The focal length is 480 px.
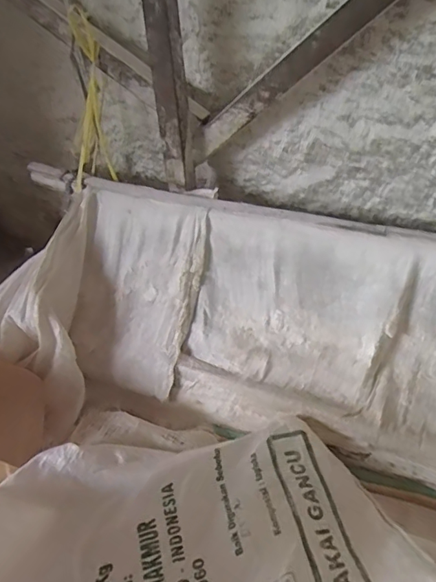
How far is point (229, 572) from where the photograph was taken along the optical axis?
67.4cm

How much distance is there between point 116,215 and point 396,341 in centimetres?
63.5

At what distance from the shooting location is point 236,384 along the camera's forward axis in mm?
937

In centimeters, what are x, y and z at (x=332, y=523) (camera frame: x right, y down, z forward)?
(16.5, 33.6, 70.4)

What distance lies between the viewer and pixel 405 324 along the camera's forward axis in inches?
33.38

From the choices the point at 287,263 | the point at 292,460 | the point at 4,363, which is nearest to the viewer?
the point at 292,460

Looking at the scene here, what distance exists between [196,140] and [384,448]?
2.274 ft

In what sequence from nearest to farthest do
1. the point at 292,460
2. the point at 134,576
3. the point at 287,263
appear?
the point at 134,576 → the point at 292,460 → the point at 287,263

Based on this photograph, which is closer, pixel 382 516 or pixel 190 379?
pixel 382 516

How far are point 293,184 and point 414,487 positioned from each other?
0.606m

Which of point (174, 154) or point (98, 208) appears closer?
point (174, 154)

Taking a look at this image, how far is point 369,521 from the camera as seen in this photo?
0.700 metres

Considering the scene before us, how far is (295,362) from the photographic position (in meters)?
0.929

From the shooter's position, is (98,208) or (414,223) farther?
(98,208)

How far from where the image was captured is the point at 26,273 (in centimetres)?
104.9

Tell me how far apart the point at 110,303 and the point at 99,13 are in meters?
0.623

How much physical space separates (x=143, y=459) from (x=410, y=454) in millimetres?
449

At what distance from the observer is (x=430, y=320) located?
0.835 m

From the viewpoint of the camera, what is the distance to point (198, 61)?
0.972 metres

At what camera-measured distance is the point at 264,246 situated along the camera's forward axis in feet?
3.078

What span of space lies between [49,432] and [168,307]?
1.153ft

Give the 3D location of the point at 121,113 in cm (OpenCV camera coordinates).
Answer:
(-22.0, -40.6, 110.2)

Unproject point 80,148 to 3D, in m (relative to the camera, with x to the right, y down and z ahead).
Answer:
(-0.310, -0.320, 1.078)
